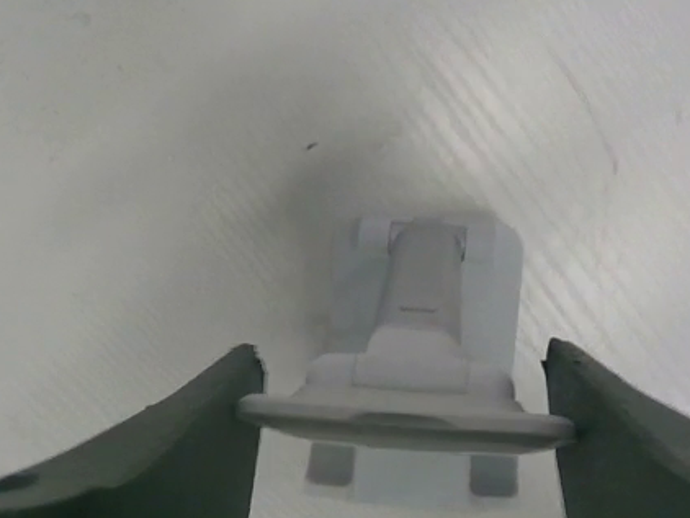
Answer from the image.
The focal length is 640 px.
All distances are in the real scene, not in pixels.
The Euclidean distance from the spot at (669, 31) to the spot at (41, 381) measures 10.1 in.
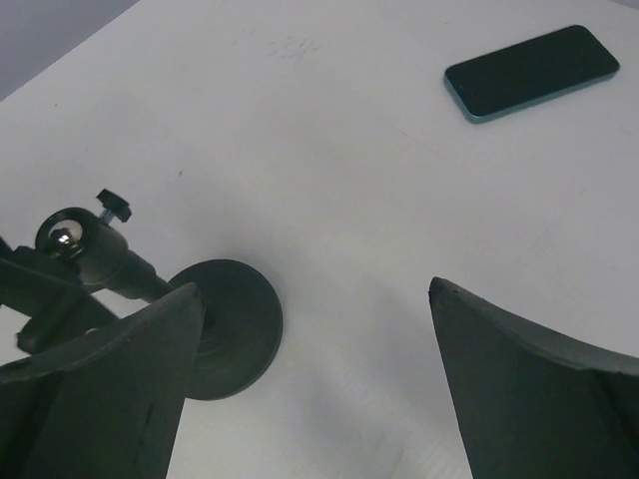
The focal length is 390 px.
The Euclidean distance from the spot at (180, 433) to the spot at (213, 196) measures 8.1 in.
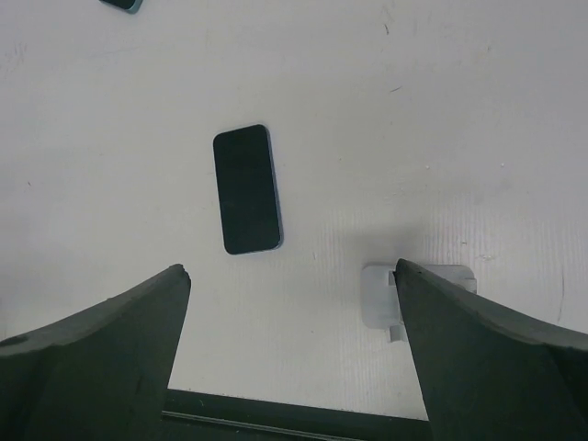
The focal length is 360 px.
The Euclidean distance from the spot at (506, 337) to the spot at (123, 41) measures 22.1 in.
